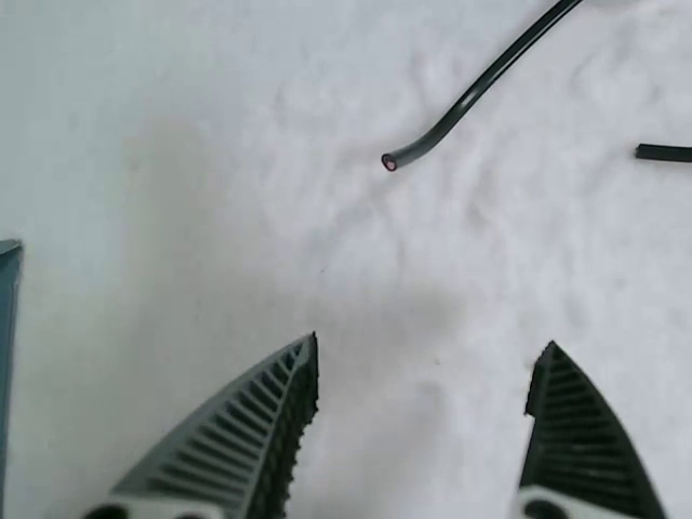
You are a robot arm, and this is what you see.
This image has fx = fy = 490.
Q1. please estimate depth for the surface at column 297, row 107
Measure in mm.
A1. 168 mm

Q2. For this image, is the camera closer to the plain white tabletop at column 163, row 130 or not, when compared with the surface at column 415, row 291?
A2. Nope

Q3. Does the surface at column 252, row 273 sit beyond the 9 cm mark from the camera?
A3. Yep

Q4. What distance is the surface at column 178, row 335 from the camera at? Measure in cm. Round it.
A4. 16 cm

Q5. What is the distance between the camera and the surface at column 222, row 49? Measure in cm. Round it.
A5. 18 cm

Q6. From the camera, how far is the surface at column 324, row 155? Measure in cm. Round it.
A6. 16 cm

